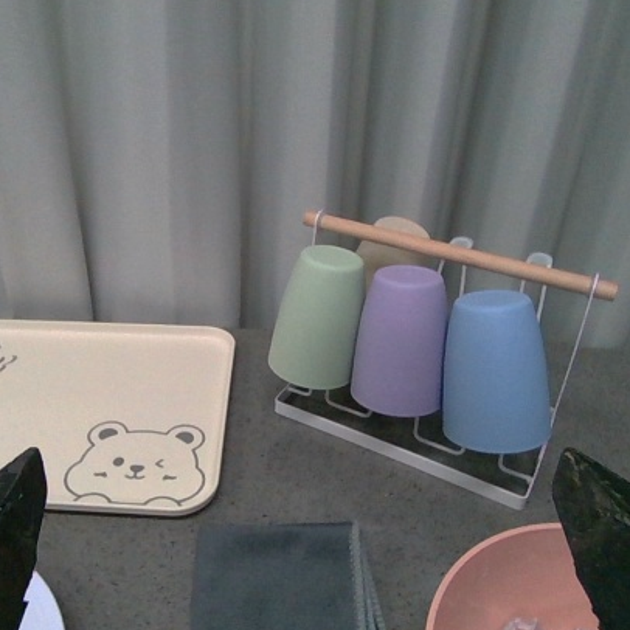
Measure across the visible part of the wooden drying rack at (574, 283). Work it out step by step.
Physical size ≈ 26.0 cm
Edge pixels: (304, 214), (616, 291)
Size in pixels = √((616 − 304)² + (291 − 214)²) = 321 px
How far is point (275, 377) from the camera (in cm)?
64.9
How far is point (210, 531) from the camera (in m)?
0.457
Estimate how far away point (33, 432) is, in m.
0.562
